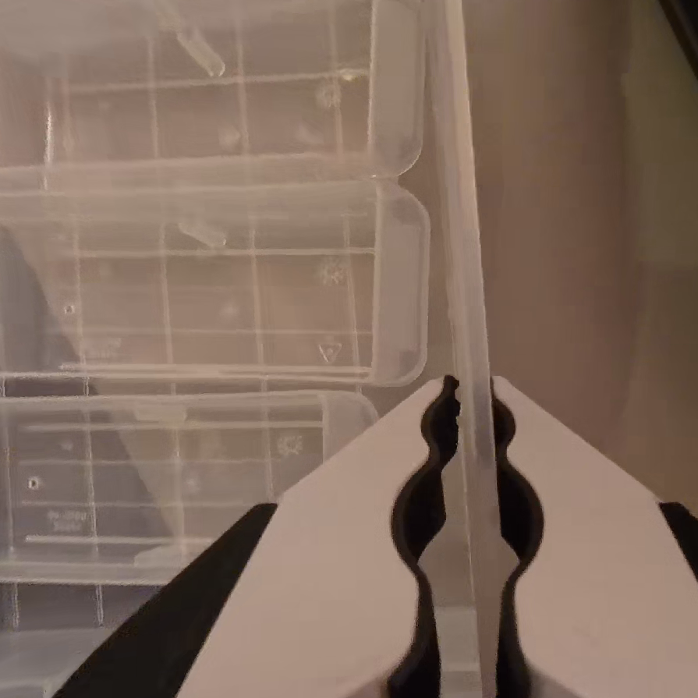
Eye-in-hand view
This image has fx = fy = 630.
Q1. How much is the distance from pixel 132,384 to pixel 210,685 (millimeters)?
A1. Close to 188 mm.

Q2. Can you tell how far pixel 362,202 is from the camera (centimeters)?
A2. Pixel 362,202 sits about 22.1 cm away.

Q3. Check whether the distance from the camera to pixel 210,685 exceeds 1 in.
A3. Yep.

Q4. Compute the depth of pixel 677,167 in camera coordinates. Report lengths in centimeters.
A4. 19.7 cm.

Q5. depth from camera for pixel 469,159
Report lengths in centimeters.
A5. Somewhere near 13.0 cm.

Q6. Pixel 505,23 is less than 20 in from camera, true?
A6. Yep.

